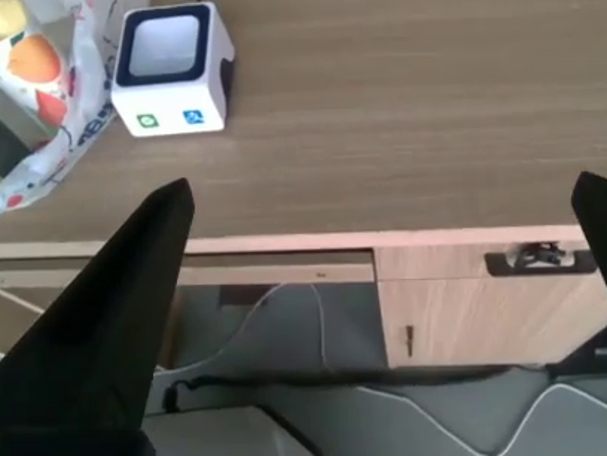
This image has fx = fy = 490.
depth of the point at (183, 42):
46 cm
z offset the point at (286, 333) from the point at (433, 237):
68 cm
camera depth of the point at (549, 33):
48 cm
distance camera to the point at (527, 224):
39 cm
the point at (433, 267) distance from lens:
50 cm
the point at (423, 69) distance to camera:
48 cm
